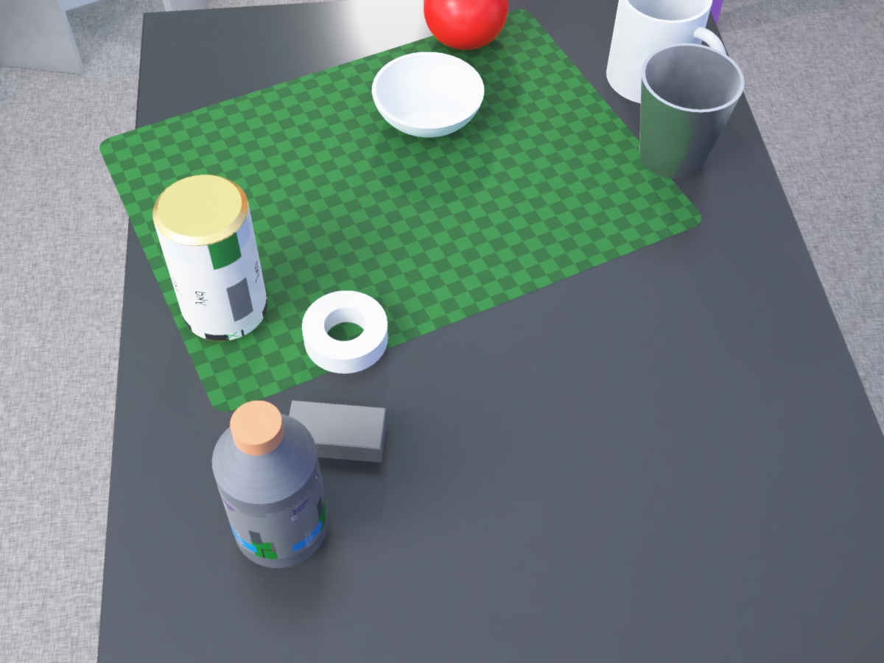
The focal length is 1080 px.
Operator: Please determine whether the box located at (343, 429) is closer to the camera than the bowl located at (428, 93). Reply YES or NO.
Robot: YES.
Operator: How far is the bottle located at (271, 485) from where the picture was taken in cm? Tell me briefly.
Robot: The camera is 64.3 cm from the bottle located at (271, 485).
Operator: Where along the depth axis is pixel (387, 110), counting from the camera in cm? Tell me briefly.
Robot: Depth: 96.5 cm.
Operator: What's the camera depth reading for the cup located at (690, 86) in cm? Tell me briefly.
Robot: The depth is 93.1 cm.
Operator: how far away is the box located at (343, 429) from the cup located at (690, 86)
Give it in cm. Tell me briefly.
Robot: I get 43.5 cm.
Operator: Find the distance between pixel (700, 94) and the camera. Give it in cm. Tell me briefly.
Robot: It's 93.2 cm away.
